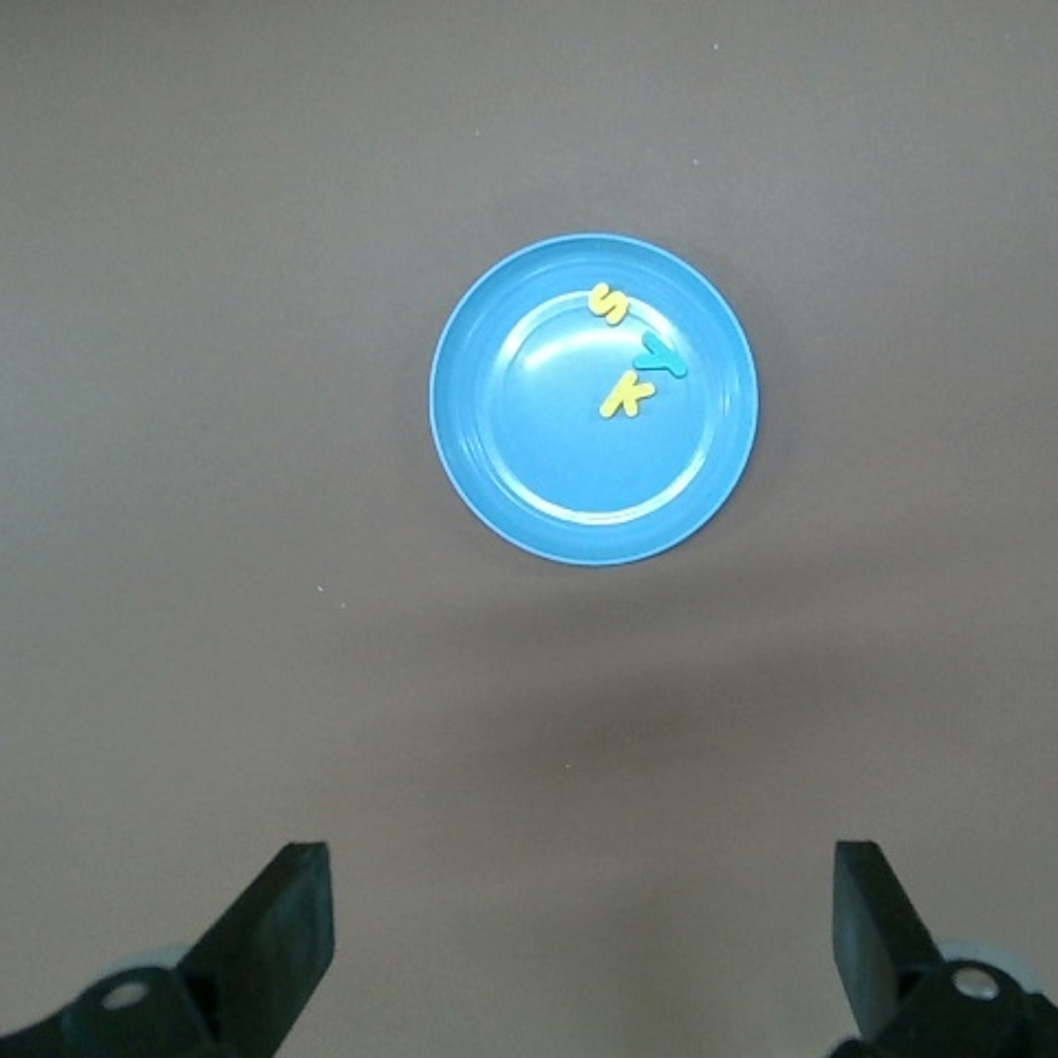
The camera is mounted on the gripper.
Q: I'd like to know the width of the blue plate.
A: 7.7in.
